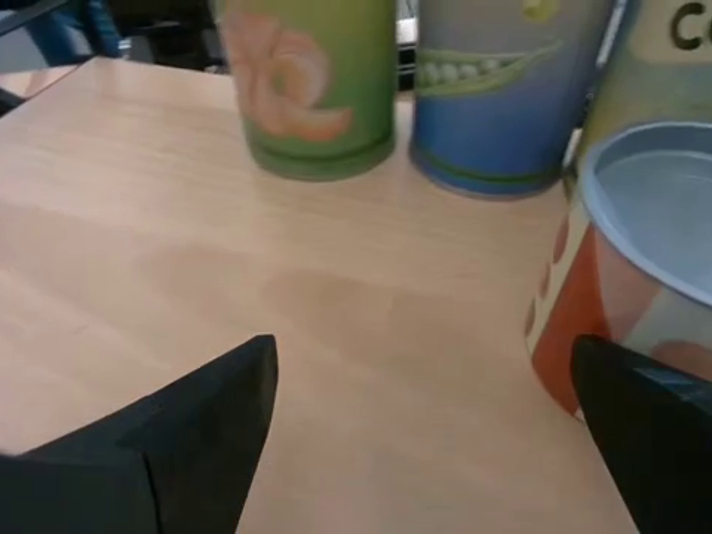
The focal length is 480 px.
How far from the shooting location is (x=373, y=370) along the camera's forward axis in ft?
0.451

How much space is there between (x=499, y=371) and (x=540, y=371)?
0.037 feet

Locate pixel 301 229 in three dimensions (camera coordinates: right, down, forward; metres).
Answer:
(-0.019, -0.014, 0.178)

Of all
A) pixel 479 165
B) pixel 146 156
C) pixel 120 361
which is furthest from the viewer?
pixel 146 156

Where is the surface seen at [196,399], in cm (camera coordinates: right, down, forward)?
(-2.4, 2.0, 7.4)

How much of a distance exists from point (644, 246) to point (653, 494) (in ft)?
0.152

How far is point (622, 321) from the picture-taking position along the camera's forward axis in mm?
94

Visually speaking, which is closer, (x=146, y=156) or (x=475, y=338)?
(x=475, y=338)

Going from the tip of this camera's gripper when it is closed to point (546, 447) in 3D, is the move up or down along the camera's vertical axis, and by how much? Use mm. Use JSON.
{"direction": "down", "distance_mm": 27}

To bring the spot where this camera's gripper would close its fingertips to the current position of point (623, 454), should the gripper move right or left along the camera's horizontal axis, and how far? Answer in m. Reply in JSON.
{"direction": "right", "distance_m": 0.032}

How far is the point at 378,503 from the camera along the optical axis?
0.113 m

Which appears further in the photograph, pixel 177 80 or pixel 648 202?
pixel 177 80

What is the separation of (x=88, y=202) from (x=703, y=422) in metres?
0.206

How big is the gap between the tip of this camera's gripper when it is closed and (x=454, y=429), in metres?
0.030

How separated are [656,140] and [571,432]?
0.076 meters

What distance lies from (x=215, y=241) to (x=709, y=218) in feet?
0.487

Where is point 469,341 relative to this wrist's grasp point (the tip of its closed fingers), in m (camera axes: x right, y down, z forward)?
(0.017, 0.003, 0.034)

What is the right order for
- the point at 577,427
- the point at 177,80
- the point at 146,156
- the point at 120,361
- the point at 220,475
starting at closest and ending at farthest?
the point at 220,475
the point at 577,427
the point at 120,361
the point at 146,156
the point at 177,80

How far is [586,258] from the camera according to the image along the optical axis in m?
0.097

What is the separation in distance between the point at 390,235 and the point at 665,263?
0.096 metres

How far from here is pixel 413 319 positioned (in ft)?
0.487

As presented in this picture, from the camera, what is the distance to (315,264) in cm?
16.6

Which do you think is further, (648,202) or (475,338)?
(475,338)

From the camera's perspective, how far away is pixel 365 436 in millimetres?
125

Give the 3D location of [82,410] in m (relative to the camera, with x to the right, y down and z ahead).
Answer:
(-0.074, 0.039, 0.134)

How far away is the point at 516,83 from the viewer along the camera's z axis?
5.84 inches

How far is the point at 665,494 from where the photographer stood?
2.92 inches
